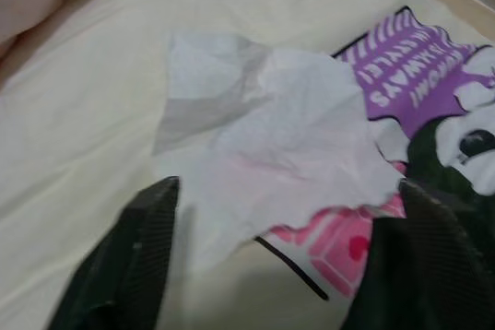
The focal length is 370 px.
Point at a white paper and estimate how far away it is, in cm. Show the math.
Position in the image: (266, 142)
Edge pixels: (155, 166), (359, 90)
Span in pixels = √((359 - 155)² + (166 - 90)²) = 218 px
Physical span ≈ 9.2 cm
Depth = focal length · physical span / span in pixels = 370 · 9.2 / 218 = 15.6 cm
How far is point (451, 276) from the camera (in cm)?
7.9
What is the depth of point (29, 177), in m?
0.148
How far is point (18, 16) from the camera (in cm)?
16.4
